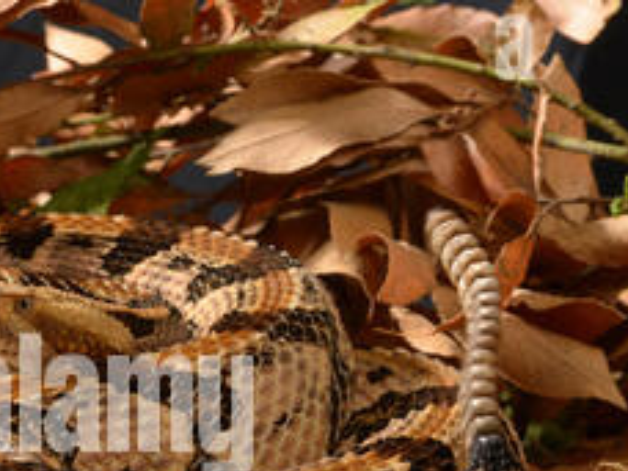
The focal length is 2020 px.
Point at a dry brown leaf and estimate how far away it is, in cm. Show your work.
Position in the image: (312, 130)
Edge pixels: (202, 161), (433, 108)
Size in pixels = sqrt((433 - 202)**2 + (161 - 108)**2) = 237 px
Real size ~ 8.8 cm
Distance = focal length * real size / size in pixels = 2020 * 8.8 / 237 = 75.0 cm
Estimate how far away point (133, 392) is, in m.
0.622
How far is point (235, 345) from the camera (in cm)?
63.5
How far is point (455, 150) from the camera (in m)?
0.755
